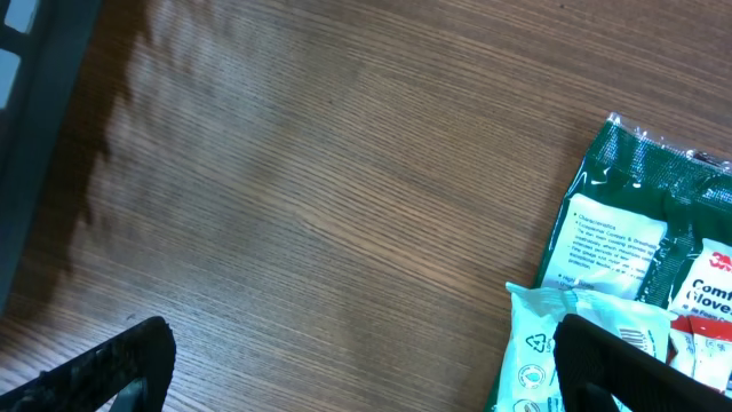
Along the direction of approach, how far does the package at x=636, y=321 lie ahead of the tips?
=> 2.9 in
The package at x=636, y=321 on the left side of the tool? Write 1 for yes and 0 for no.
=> 0
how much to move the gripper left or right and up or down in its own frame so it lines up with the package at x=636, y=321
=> right 5.5 in, down 2.5 in
